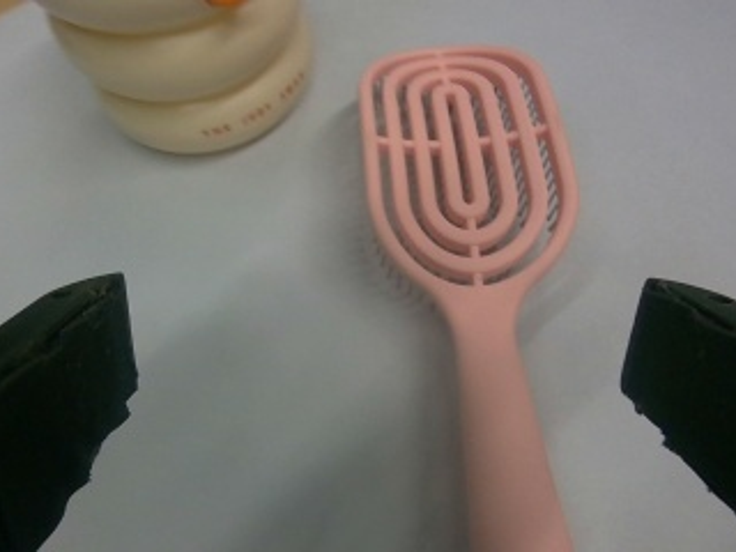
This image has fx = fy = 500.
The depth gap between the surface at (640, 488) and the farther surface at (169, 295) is 2.9 cm.
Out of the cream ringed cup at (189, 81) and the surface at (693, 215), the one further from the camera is the surface at (693, 215).
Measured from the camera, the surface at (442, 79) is 20.3 cm away.
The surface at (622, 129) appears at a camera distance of 22.9 cm.
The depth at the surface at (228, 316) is 19.4 cm.
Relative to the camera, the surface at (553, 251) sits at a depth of 17.2 cm.
